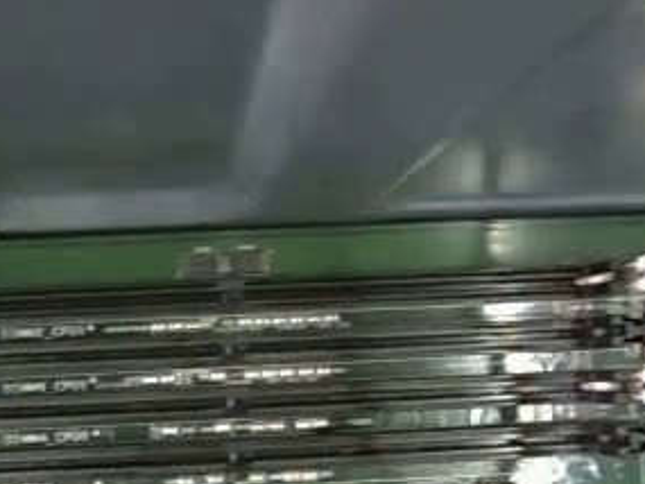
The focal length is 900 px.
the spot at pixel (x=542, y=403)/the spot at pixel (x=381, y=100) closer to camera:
The spot at pixel (x=381, y=100)
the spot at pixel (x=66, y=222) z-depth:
6.7 in
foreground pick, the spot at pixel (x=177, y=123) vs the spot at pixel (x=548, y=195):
The spot at pixel (x=177, y=123)
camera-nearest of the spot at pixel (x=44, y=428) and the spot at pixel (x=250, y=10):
The spot at pixel (x=250, y=10)
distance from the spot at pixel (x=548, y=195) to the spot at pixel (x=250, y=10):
4.1 in
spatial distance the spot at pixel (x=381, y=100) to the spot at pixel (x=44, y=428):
3.7 in
